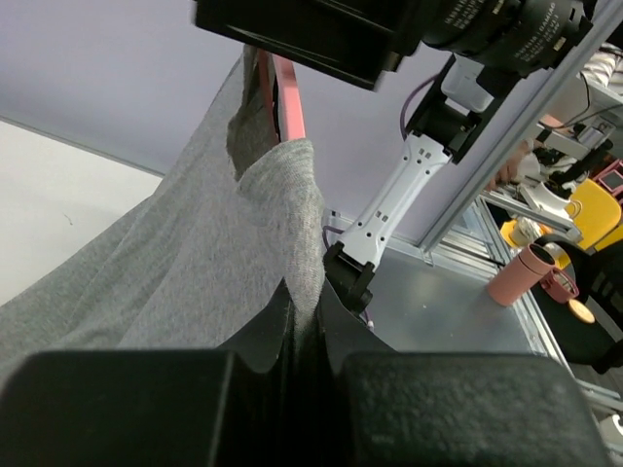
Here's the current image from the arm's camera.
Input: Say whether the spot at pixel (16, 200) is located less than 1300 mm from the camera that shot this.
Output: yep
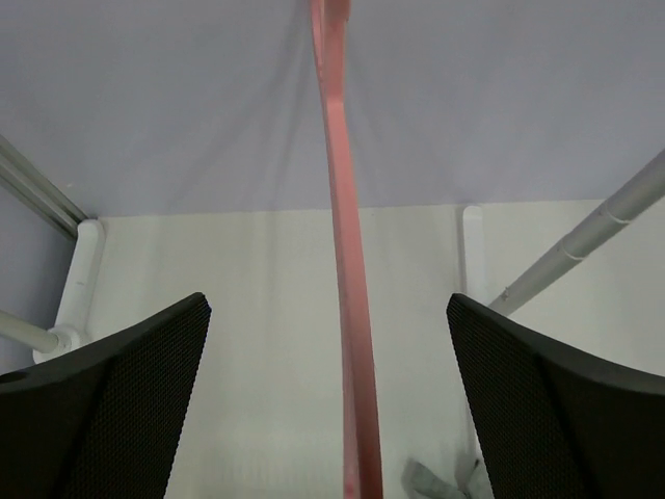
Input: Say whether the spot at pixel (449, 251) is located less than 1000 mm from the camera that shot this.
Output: yep
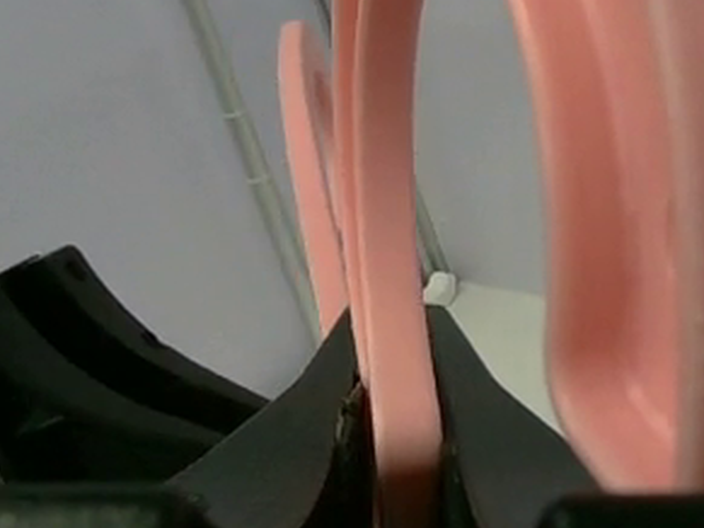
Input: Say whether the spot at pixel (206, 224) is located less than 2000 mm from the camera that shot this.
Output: yep
